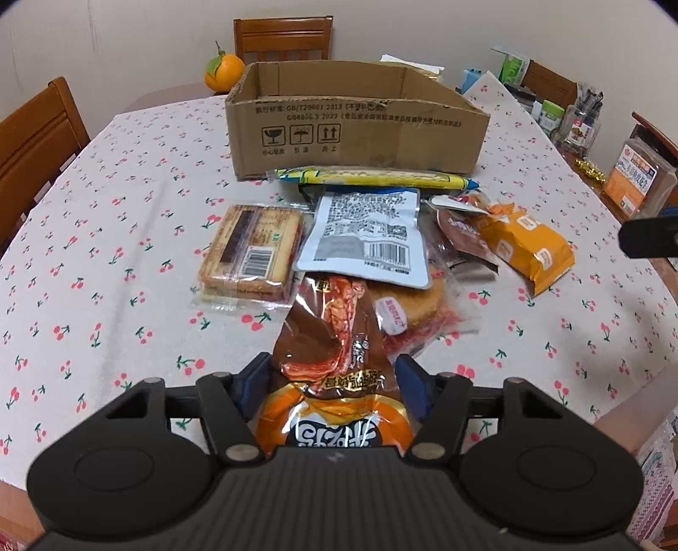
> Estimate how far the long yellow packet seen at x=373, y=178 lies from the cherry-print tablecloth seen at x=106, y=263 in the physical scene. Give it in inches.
8.9
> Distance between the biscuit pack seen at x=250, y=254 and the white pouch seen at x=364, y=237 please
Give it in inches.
2.8
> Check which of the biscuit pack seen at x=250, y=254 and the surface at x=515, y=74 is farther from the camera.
surface at x=515, y=74
